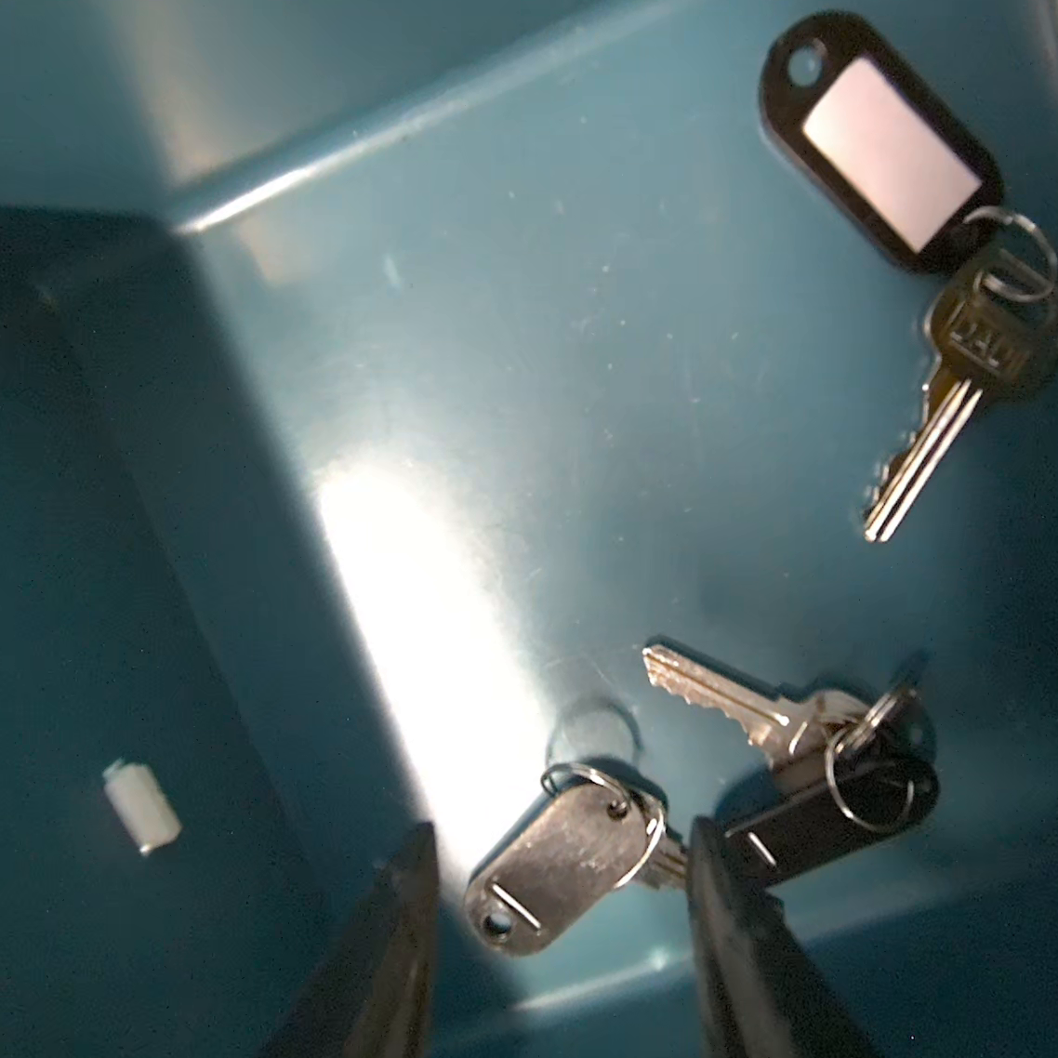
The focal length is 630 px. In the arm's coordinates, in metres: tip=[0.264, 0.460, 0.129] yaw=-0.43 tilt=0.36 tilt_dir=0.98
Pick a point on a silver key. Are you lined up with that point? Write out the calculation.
Silver key: at (720, 695)
Going straight down, the gripper lands at: (538, 757)
Error right in the image ≈ 0.038 m
Error up in the image ≈ 0.014 m
Image right, in the arm's axes = (cos(yaw), sin(yaw)) = (cos(-0.43), sin(-0.43)) = (0.909, -0.417)
Image up, in the arm's axes = (-sin(yaw), cos(yaw)) = (0.417, 0.909)
Move = error right × image right + error up × image up = 0.038 × (0.909, -0.417) + 0.014 × (0.417, 0.909) = (0.040, -0.003) m
Target = tip + move = (0.264, 0.460) + (0.040, -0.003) = (0.304, 0.457) m
Distance to move = √(0.040² + (-0.003)²) = 0.040 m
Lined up (within 0.02 m)? 0.040 ≥ 0.02, so no
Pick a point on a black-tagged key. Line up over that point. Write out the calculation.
Black-tagged key: at (550, 869)
Going straight down, the gripper lands at: (538, 757)
Error right in the image ≈ 0.003 m
Error up in the image ≈ -0.024 m
Image right, in the arm's axes = (cos(yaw), sin(yaw)) = (cos(-0.43), sin(-0.43)) = (0.909, -0.417)
Image up, in the arm's axes = (-sin(yaw), cos(yaw)) = (0.417, 0.909)
Move = error right × image right + error up × image up = 0.003 × (0.909, -0.417) + (-0.024) × (0.417, 0.909) = (-0.007, -0.023) m
Target = tip + move = (0.264, 0.460) + (-0.007, -0.023) = (0.257, 0.437) m
Distance to move = √((-0.007)² + (-0.023)²) = 0.024 m
Already lined up (within 0.02 m)? 0.024 ≥ 0.02, so no
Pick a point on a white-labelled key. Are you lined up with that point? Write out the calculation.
White-labelled key: at (998, 339)
Going straight down, the gripper lands at: (538, 757)
Error right in the image ≈ 0.081 m
Error up in the image ≈ 0.080 m
Image right, in the arm's axes = (cos(yaw), sin(yaw)) = (cos(-0.43), sin(-0.43)) = (0.909, -0.417)
Image up, in the arm's axes = (-sin(yaw), cos(yaw)) = (0.417, 0.909)
Move = error right × image right + error up × image up = 0.081 × (0.909, -0.417) + 0.080 × (0.417, 0.909) = (0.107, 0.039) m
Target = tip + move = (0.264, 0.460) + (0.107, 0.039) = (0.371, 0.499) m
Distance to move = √(0.107² + 0.039²) = 0.114 m
Lined up (within 0.02 m)? 0.114 ≥ 0.02, so no
